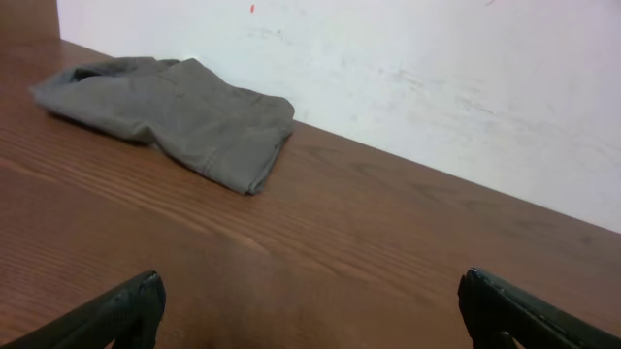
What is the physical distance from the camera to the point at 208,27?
556mm

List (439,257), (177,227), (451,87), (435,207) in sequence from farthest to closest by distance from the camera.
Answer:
(451,87), (435,207), (439,257), (177,227)

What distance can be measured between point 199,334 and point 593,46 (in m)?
0.668

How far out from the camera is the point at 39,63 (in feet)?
1.637

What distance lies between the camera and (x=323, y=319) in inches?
10.85

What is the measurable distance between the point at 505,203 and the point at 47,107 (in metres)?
0.733

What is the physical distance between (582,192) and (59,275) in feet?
2.667

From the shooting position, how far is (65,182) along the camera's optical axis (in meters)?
0.312

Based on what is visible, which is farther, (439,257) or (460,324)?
(439,257)

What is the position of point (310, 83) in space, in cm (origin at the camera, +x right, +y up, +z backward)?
(-0.4, 16.7, -58.0)

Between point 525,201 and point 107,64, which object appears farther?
point 525,201

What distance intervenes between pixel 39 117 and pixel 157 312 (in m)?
0.428

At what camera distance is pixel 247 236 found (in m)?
0.329

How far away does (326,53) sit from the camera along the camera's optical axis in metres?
0.551

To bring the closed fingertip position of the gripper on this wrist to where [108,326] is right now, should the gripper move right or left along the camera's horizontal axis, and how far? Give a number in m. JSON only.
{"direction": "left", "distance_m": 0.045}

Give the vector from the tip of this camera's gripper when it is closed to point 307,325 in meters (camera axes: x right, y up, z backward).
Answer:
(-0.004, -0.094, -0.171)

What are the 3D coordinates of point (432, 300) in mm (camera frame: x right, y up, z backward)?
(127, -134, -335)

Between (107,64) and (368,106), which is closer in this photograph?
(107,64)

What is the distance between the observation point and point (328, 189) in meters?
0.451

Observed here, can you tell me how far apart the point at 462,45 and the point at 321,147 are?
0.940 feet

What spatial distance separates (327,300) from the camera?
29.4cm

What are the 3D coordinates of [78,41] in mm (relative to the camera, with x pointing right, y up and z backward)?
(-453, 257, -600)

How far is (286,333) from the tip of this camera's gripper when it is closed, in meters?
0.187

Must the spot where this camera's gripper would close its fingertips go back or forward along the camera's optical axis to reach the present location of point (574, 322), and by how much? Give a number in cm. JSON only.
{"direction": "back", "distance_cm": 3.0}

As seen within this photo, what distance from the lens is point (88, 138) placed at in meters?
0.380

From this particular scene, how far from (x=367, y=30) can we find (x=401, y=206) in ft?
0.968

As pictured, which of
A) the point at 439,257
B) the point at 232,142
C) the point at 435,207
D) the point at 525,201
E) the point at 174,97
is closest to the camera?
the point at 439,257
